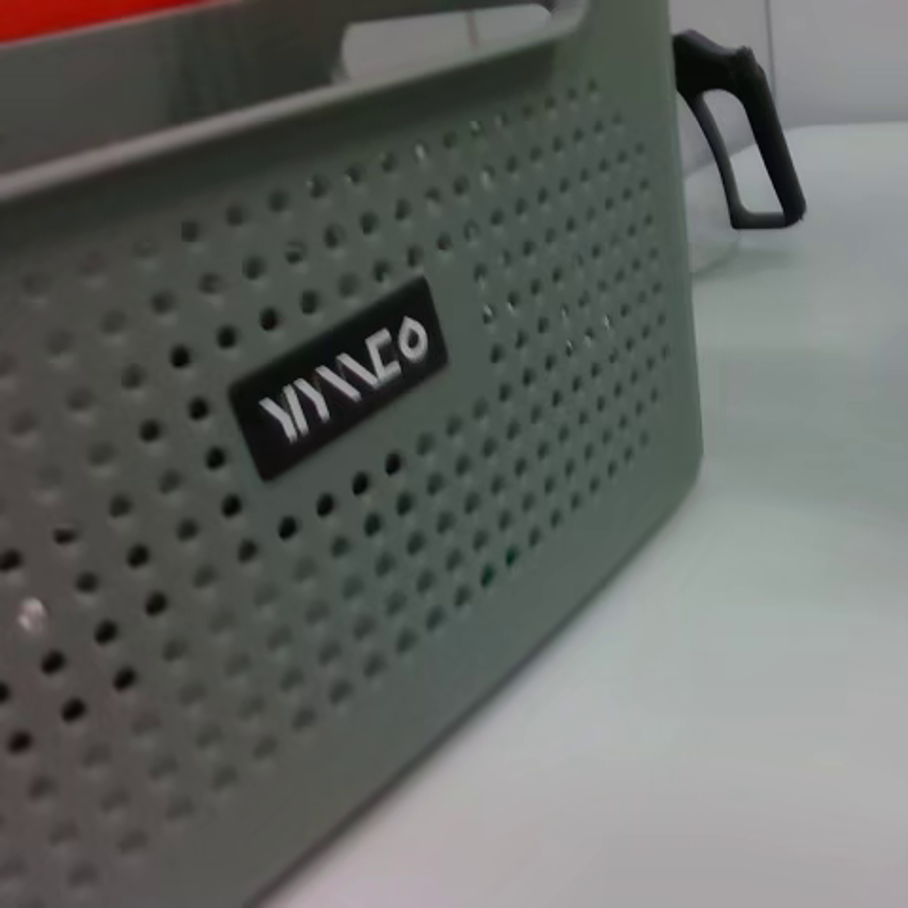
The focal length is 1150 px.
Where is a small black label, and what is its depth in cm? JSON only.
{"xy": [296, 405], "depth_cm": 23.5}
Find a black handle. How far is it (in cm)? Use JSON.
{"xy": [708, 67], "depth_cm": 57.9}
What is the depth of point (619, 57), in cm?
31.5
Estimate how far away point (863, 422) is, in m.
0.433
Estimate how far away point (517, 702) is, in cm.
31.0
